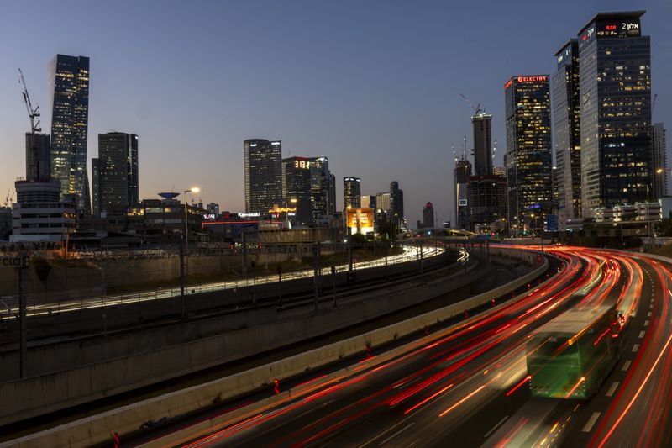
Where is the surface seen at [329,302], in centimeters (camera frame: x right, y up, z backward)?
(-63, -782, -5391)

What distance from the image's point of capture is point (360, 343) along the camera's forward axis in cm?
2953

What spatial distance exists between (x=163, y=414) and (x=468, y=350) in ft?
55.2

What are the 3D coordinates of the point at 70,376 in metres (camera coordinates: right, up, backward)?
(-10.36, -5.98, -21.06)

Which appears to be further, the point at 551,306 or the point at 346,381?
the point at 551,306

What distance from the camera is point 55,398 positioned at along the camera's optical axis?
20578 mm

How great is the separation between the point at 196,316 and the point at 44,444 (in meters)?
30.4

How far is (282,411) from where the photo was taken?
1956 cm

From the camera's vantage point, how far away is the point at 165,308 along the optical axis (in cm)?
4481

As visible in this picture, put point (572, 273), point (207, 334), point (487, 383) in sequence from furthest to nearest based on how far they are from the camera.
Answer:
point (572, 273) > point (207, 334) > point (487, 383)

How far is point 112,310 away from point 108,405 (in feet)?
63.6

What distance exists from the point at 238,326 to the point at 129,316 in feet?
33.1

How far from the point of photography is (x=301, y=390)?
21984mm

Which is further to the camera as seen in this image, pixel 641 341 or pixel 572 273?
pixel 572 273

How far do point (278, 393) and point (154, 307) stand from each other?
25.5m

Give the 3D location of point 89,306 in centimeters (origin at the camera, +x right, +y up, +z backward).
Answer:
(-2087, -697, -4559)

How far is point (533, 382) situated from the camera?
19109 millimetres

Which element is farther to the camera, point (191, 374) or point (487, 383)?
point (191, 374)

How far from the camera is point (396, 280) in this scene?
7688 cm

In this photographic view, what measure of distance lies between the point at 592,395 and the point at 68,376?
64.6 feet

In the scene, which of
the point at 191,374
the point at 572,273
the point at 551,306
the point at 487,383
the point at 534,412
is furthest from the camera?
the point at 572,273

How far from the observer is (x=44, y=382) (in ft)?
66.4

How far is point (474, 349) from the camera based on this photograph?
2936cm
